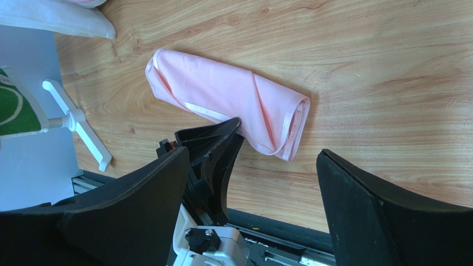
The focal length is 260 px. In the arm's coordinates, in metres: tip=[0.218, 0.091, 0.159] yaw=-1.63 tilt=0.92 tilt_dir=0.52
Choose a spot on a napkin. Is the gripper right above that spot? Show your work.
Napkin: at (222, 92)
Where the gripper would land: (336, 119)
Gap right in the image ≈ -0.149 m
Gap up in the image ≈ 0.025 m
Image right, in the arm's axes = (cos(yaw), sin(yaw)) = (cos(-1.63), sin(-1.63)) = (-0.059, -0.998)
Image up, in the arm's axes = (-sin(yaw), cos(yaw)) = (0.998, -0.059)
Move = gap right · image right + gap up · image up = -0.149 · (-0.059, -0.998) + 0.025 · (0.998, -0.059) = (0.034, 0.147) m
New position = tip + move = (0.218, 0.091) + (0.034, 0.147) = (0.252, 0.238) m
Length of the move = √(0.034² + 0.147²) = 0.151 m
Lined up (within 0.02 m)? 0.151 ≥ 0.02, so no
